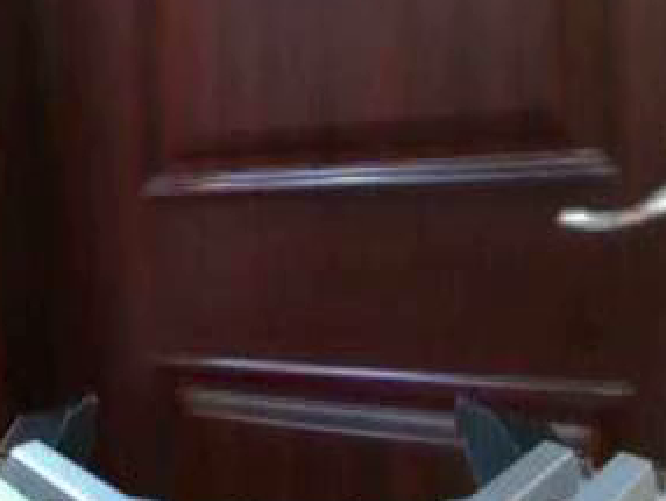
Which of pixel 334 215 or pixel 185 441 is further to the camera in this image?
pixel 185 441

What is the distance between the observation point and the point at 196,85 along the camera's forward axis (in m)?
0.763

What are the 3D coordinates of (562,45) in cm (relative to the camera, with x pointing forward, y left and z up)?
(63.4, -18.4, 12.6)

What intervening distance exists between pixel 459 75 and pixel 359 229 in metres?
0.139

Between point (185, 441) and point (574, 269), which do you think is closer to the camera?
point (574, 269)

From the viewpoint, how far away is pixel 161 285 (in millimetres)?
802

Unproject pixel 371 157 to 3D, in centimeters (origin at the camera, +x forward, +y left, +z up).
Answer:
(70.5, -3.4, 6.6)

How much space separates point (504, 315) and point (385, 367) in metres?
0.114

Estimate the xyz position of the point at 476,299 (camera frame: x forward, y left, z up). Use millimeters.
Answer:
(685, -122, -30)

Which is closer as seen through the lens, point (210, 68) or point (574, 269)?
point (574, 269)

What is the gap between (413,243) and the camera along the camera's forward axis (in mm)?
699

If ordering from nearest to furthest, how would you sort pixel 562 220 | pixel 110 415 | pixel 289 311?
1. pixel 562 220
2. pixel 289 311
3. pixel 110 415

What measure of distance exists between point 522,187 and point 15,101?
508mm

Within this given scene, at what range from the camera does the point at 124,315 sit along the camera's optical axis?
823 millimetres

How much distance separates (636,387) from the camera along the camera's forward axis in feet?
2.119

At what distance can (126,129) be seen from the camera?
0.797 m

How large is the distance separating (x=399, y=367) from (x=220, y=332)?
0.619 ft

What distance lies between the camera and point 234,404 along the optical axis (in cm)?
78.7

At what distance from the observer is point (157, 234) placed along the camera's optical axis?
0.797 m

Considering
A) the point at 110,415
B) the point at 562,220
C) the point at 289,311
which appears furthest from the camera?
the point at 110,415

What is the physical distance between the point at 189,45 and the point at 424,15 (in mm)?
244

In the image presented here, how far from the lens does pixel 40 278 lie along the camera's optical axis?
0.802m

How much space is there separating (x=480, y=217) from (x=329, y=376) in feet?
0.606
